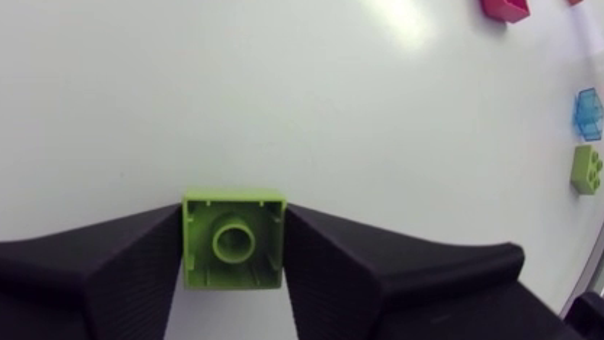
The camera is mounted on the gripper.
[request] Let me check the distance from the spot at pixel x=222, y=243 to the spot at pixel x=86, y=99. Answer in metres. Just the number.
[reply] 0.086
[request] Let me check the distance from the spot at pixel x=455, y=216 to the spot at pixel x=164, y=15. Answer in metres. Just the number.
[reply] 0.180
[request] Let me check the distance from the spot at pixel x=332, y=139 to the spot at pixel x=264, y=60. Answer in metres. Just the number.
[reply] 0.046
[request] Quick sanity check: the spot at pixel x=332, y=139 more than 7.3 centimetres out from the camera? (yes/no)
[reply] Yes.
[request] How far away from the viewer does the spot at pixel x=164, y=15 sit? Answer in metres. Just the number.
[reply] 0.124
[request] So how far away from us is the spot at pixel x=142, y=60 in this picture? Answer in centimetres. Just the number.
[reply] 12.2
